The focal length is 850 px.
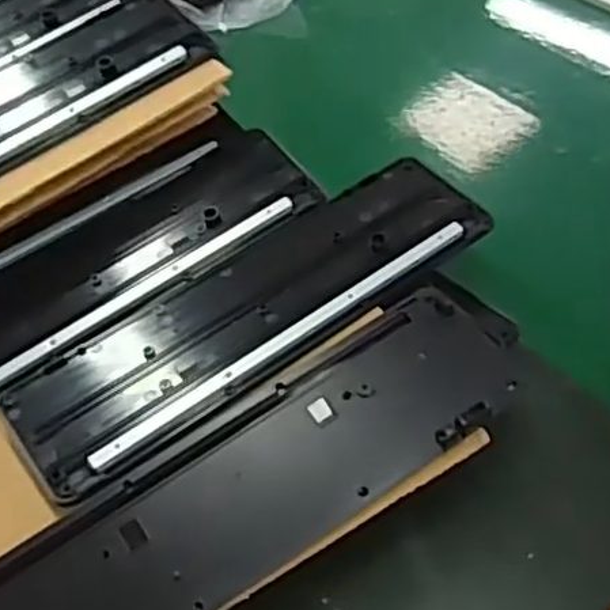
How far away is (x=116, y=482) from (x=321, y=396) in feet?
0.442

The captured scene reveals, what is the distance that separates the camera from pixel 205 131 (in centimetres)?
72.0

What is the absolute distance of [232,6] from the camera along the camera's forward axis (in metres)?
0.981

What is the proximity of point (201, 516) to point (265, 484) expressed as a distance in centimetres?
4.1

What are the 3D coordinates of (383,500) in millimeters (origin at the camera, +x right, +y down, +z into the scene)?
(46, 114, 488)

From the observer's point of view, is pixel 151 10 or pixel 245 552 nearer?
pixel 245 552

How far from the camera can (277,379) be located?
54.8 centimetres

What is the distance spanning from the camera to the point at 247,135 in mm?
712

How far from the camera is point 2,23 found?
768mm

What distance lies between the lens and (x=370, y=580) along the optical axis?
1.672ft

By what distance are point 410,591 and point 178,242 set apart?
12.26 inches

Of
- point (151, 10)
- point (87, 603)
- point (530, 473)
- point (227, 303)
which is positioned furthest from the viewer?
point (151, 10)

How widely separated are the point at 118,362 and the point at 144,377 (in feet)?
0.077

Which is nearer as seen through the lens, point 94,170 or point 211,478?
point 211,478

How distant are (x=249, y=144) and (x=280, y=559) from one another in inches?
14.07

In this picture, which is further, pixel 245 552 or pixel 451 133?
pixel 451 133

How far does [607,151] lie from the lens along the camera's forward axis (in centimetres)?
72.4

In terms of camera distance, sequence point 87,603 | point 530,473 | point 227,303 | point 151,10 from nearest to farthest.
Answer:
1. point 87,603
2. point 530,473
3. point 227,303
4. point 151,10

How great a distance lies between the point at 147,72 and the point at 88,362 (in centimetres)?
24.3

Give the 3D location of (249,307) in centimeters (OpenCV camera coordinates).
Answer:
(-3.9, 0.2, 59.6)

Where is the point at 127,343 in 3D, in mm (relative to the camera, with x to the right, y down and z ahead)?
(-121, 26, 590)

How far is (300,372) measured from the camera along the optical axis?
54.7cm

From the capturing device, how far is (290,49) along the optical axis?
3.149 ft
